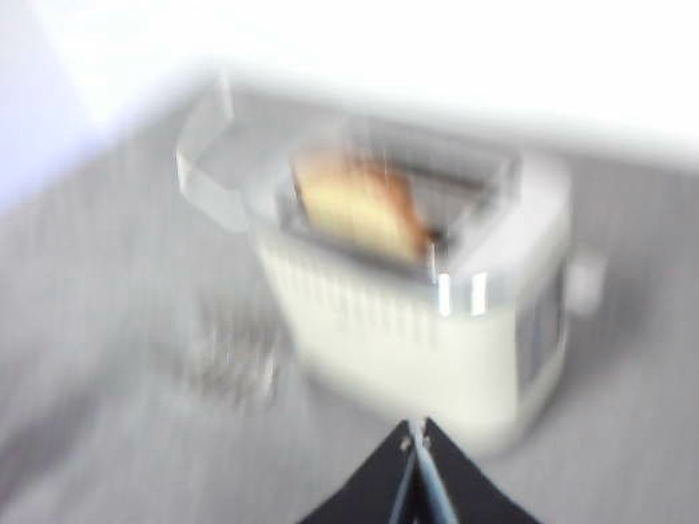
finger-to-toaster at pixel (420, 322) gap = 29.6 cm
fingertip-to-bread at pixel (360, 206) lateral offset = Left by 4.2 cm
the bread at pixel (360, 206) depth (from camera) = 44.1 cm
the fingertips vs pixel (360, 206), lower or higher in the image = Lower
